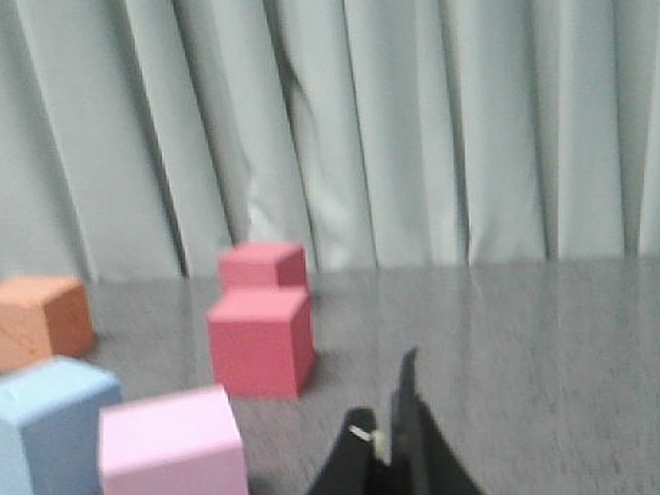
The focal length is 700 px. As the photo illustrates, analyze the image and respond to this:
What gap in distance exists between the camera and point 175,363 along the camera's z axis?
0.58 meters

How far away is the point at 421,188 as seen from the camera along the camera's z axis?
2.583 ft

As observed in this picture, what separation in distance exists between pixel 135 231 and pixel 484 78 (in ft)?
1.37

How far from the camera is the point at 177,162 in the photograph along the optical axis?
2.569 ft

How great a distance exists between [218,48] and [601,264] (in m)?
0.47

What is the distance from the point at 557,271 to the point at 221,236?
1.223 ft

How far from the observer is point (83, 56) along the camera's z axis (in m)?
0.76

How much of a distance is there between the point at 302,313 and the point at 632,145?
44.7 centimetres

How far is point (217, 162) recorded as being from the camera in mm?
803

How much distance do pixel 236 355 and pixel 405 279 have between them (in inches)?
11.80

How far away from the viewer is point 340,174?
0.78 metres

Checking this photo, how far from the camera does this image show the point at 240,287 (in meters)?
0.65

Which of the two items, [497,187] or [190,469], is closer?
[190,469]

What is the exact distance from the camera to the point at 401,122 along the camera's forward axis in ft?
2.51

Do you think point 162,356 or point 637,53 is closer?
point 162,356

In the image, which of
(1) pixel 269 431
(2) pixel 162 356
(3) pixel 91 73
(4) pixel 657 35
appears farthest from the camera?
(3) pixel 91 73

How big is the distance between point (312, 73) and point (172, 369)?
0.35m

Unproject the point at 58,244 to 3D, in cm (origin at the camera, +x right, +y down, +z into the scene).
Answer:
(-30.8, -0.3, 83.1)

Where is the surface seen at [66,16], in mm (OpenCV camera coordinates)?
(-266, -234, 748)

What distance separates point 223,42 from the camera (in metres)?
0.75

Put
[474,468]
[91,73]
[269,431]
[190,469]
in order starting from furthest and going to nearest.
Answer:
[91,73] > [269,431] > [474,468] > [190,469]

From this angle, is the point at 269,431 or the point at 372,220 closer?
the point at 269,431

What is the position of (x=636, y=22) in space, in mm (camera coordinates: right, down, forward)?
(314, -231, 717)
